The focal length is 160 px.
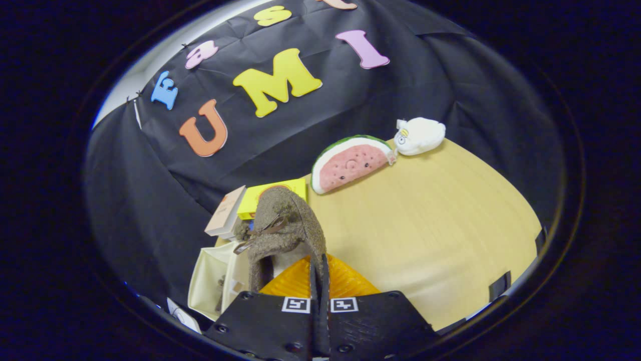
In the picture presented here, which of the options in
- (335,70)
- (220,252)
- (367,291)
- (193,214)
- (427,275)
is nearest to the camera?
(367,291)

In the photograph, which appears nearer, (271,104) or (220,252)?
(220,252)

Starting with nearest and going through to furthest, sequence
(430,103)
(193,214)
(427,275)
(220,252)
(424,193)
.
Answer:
1. (427,275)
2. (220,252)
3. (424,193)
4. (430,103)
5. (193,214)

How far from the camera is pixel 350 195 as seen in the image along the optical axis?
1.712ft

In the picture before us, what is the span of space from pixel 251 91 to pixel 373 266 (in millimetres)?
905

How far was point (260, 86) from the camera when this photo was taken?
591 millimetres

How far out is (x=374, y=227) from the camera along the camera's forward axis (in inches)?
14.85

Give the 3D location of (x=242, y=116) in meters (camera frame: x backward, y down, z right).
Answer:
(-0.667, -0.383, -0.418)

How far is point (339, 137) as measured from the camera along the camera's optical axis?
0.779m

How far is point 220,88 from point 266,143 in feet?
1.527

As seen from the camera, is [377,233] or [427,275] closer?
[427,275]

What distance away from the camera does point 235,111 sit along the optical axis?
646 mm

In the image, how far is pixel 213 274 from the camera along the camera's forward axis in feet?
0.984

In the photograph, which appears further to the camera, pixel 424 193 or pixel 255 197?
pixel 255 197

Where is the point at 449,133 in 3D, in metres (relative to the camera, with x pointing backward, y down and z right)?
(-0.741, -0.363, 0.790)

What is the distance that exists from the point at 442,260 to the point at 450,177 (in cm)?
29.9

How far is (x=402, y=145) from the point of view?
0.528m

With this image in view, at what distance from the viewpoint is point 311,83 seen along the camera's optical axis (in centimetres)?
61.3

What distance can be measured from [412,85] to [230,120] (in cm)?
98.9

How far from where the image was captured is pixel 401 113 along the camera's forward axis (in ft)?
2.377

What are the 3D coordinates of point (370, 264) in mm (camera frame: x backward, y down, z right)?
(-294, 201, 98)

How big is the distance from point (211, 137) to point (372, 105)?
887 mm

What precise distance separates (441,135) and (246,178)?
0.986m
